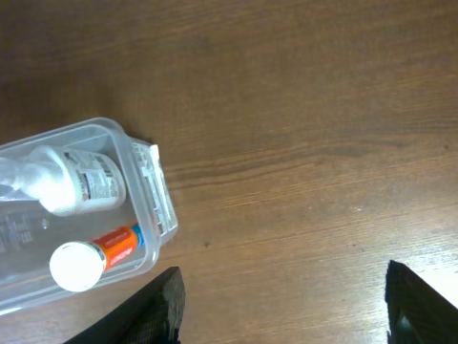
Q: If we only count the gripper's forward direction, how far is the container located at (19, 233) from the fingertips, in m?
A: 0.22
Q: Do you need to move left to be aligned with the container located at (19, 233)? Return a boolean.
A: True
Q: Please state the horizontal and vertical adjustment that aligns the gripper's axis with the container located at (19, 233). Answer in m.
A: left: 0.29, down: 0.14
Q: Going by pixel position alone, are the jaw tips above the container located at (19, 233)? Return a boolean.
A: False
